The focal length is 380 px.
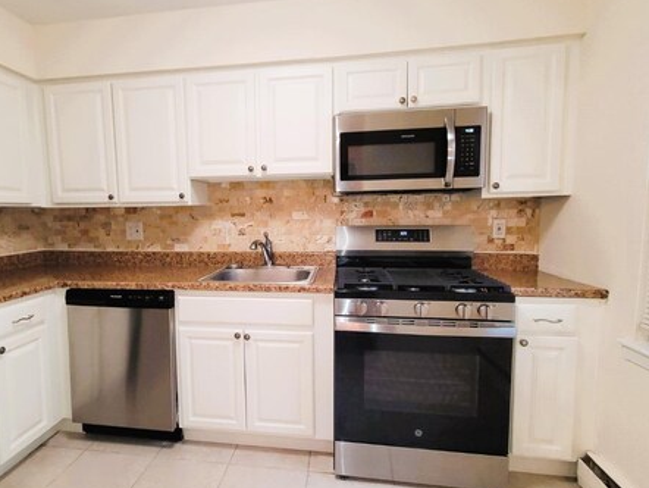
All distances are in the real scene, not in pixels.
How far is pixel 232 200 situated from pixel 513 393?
5.96ft

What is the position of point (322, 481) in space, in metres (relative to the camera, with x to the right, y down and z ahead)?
(-0.02, 1.12, 1.79)

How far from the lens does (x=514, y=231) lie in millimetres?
2361

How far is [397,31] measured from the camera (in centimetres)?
198

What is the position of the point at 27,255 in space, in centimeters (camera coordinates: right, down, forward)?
(-201, 7, 232)

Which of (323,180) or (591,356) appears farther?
(323,180)

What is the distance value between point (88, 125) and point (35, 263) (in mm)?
1075

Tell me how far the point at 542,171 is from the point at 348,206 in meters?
0.99

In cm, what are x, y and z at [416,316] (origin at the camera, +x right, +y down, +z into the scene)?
(39, 32, 175)

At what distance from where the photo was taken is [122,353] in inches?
74.7

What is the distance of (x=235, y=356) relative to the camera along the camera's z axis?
1909 mm

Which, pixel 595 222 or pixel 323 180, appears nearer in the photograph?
pixel 595 222

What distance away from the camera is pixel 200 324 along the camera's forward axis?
6.23 ft

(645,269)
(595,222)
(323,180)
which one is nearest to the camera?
(645,269)

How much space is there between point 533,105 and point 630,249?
31.8 inches

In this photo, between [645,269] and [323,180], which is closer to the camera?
[645,269]

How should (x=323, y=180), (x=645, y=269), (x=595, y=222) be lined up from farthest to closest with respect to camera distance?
(x=323, y=180)
(x=595, y=222)
(x=645, y=269)

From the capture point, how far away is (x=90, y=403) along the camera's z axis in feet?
6.34

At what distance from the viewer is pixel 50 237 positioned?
8.08 feet

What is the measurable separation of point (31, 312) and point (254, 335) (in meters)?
1.14

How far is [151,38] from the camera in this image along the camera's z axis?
202 cm

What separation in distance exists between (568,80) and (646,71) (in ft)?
1.43

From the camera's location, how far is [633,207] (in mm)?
1660
